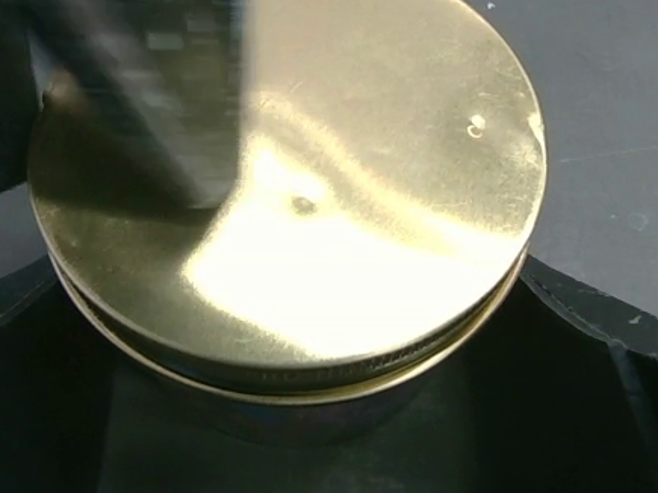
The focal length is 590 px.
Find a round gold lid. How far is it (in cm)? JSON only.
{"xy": [380, 209], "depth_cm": 8.6}
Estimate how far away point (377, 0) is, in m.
0.108
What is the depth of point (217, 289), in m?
0.080
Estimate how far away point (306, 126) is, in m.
0.093
